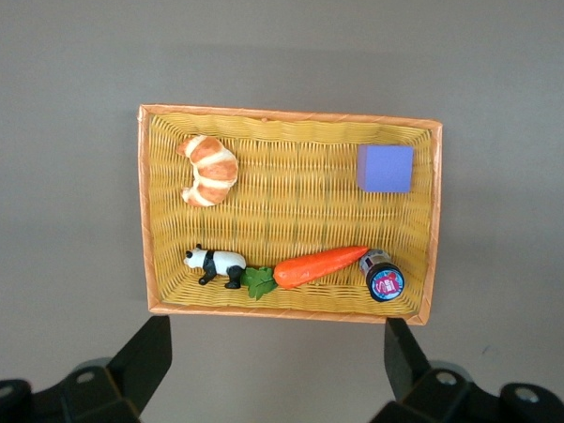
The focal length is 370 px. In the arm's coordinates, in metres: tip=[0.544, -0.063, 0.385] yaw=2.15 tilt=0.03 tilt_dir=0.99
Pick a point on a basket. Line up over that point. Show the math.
Basket: at (296, 203)
Where the gripper would land: (290, 213)
Error right in the image ≈ 0.008 m
Error up in the image ≈ 0.016 m
Image right, in the arm's axes = (cos(yaw), sin(yaw)) = (cos(2.15), sin(2.15)) = (-0.547, 0.837)
Image up, in the arm's axes = (-sin(yaw), cos(yaw)) = (-0.837, -0.547)
Move = error right × image right + error up × image up = 0.008 × (-0.547, 0.837) + 0.016 × (-0.837, -0.547) = (-0.018, -0.002) m
New position = tip + move = (0.544, -0.063) + (-0.018, -0.002) = (0.526, -0.065) m
Length of the move = √((-0.018)² + (-0.002)²) = 0.018 m
Lined up to begin with (within 0.02 m)? 0.018 < 0.02, so yes
